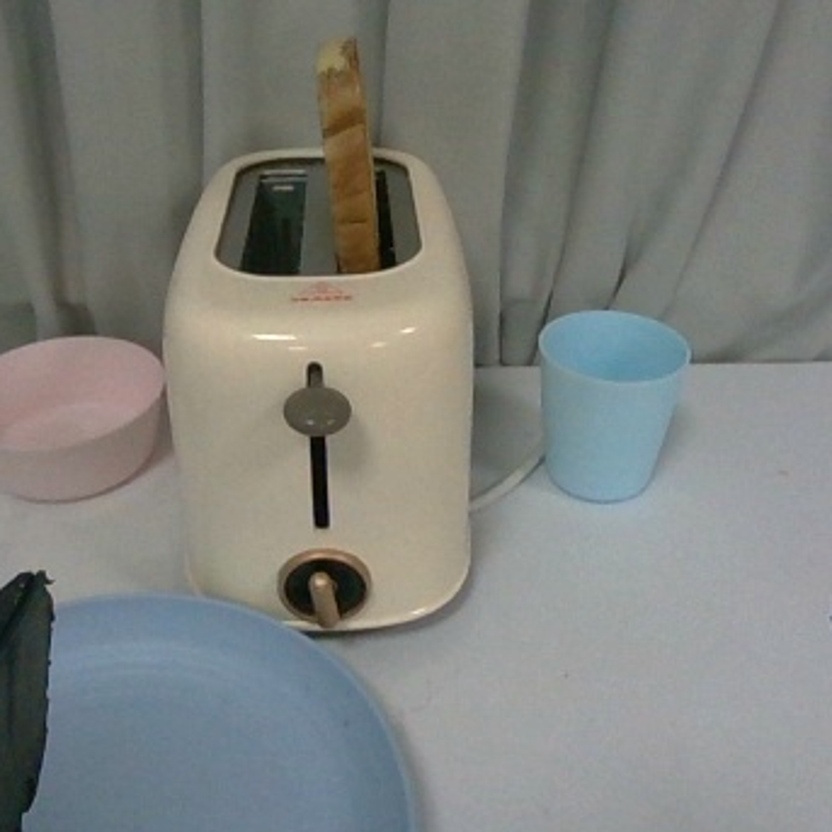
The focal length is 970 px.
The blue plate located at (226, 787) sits 308 millimeters from the gripper's fingertips.
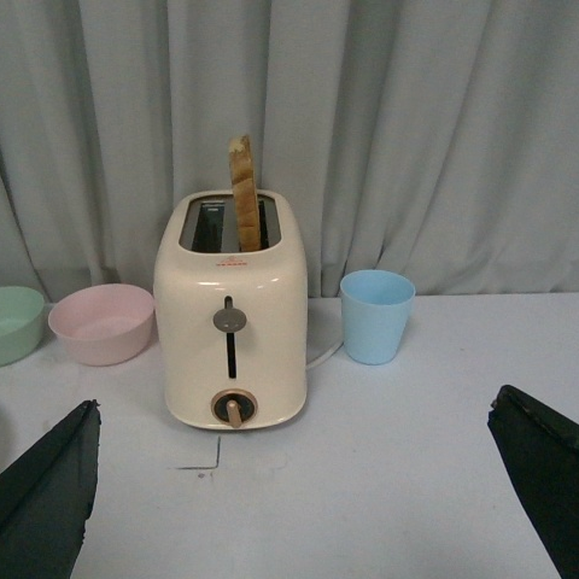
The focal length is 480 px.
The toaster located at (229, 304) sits 262 millimeters from the gripper's fingertips.
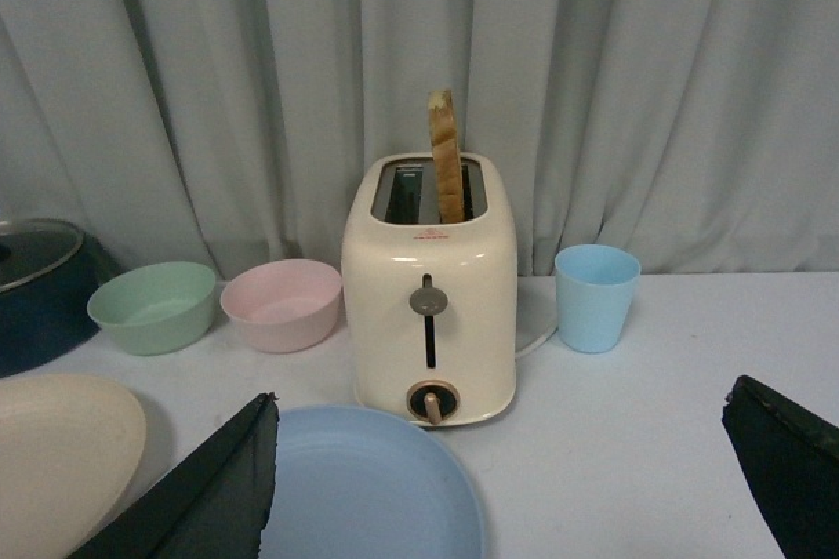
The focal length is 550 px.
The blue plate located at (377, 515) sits 309 millimeters from the gripper's fingertips.
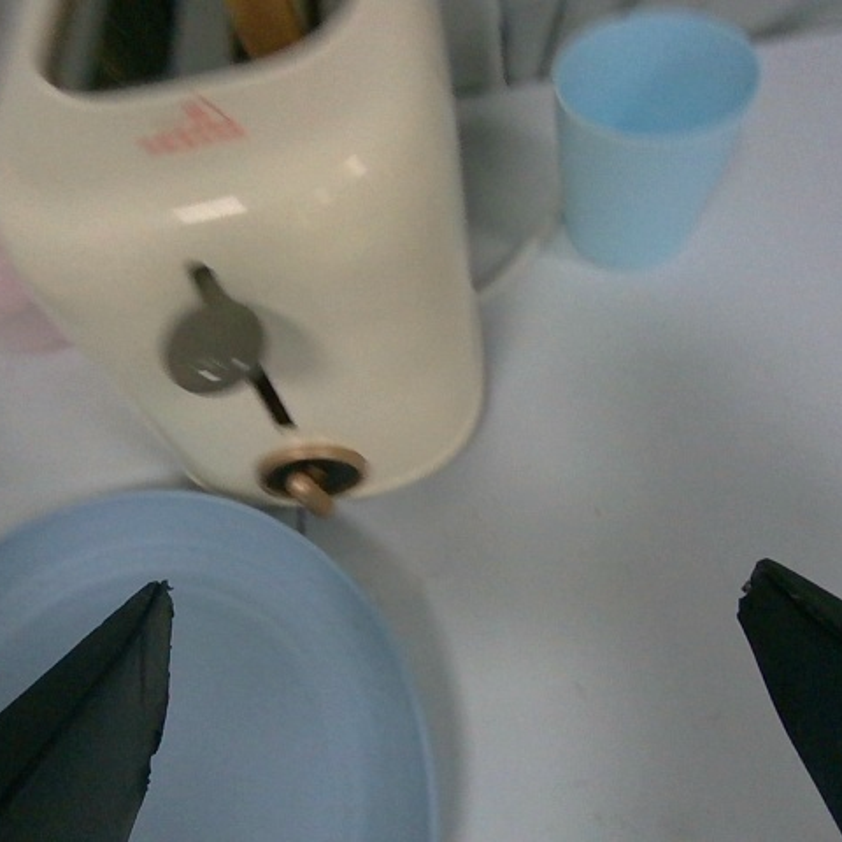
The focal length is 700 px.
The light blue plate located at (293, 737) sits 194 millimeters from the gripper's fingertips.
